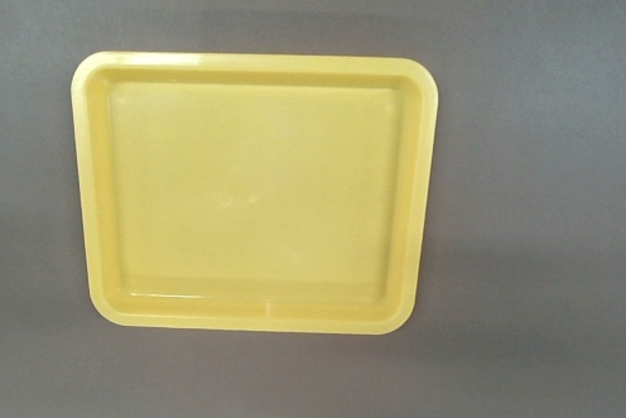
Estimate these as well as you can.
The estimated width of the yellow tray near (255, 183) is 13 inches.
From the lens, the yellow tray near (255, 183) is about 19 inches away.
